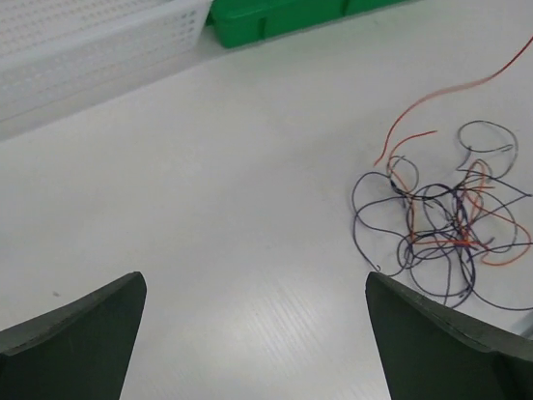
> Which way should the camera pan to push the basket @ (20, 55) further from the centre of the view, right or left?
Right.
> To push the basket @ (20, 55) off the nearer of the photo's left and right edges, which side of it do I poke, left or right?
Right.
